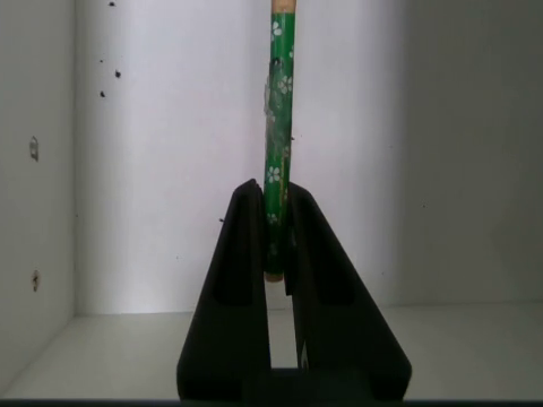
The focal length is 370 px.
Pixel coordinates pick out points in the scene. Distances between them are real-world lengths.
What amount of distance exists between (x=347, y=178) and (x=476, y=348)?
0.403ft

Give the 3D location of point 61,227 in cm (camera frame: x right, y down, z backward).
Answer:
(-12.2, 1.4, -20.5)

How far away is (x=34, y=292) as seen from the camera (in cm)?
17.0

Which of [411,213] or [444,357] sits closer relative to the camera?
[444,357]

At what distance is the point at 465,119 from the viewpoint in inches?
10.62

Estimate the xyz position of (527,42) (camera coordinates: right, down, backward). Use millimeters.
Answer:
(180, -114, -272)

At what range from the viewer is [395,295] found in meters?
0.27

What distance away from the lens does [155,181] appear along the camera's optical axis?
235 mm

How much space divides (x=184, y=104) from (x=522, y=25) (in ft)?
0.80

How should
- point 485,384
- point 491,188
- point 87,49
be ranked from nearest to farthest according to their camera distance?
1. point 485,384
2. point 87,49
3. point 491,188

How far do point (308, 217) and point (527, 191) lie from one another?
0.792ft

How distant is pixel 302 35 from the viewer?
9.73 inches

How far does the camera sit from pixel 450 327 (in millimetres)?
229

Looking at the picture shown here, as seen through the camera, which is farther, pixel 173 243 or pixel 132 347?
pixel 173 243

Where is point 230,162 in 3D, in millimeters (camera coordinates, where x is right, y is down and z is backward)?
(-28, -27, -243)

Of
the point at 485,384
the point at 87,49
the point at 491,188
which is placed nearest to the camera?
the point at 485,384

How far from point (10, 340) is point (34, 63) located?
0.419 ft

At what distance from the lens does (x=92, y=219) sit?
0.23 meters

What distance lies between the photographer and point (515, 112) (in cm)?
27.5

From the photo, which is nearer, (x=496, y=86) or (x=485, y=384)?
(x=485, y=384)

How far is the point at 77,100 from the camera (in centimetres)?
22.6

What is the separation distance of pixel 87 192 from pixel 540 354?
27.1 cm

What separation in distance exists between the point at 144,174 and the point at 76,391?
130 mm
